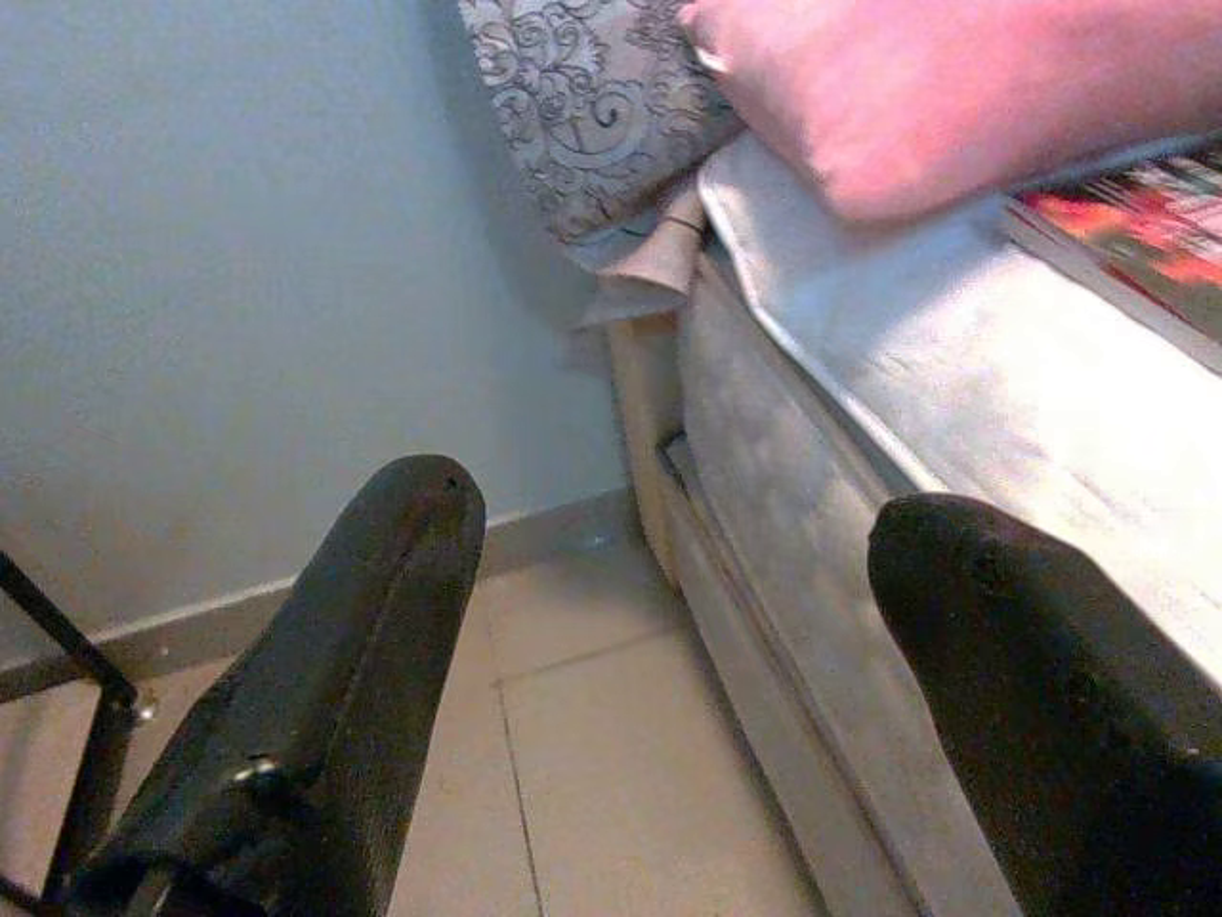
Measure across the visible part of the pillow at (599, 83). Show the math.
Actual size ≈ 14.1 cm
Edge pixels: (502, 129), (685, 43)
Size in pixels = √((685 - 502)² + (129 - 43)²) = 202 px
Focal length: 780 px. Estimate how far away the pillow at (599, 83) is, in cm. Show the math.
Distance from the camera = focal length · actual size / size in pixels = 780 · 14.1 / 202 = 54.4 cm
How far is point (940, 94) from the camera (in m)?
0.33
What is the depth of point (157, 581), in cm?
95.1
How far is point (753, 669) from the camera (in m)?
0.67
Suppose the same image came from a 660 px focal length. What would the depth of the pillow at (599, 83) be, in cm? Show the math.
Distance from the camera = focal length · actual size / size in pixels = 660 · 14.1 / 202 = 46.1 cm
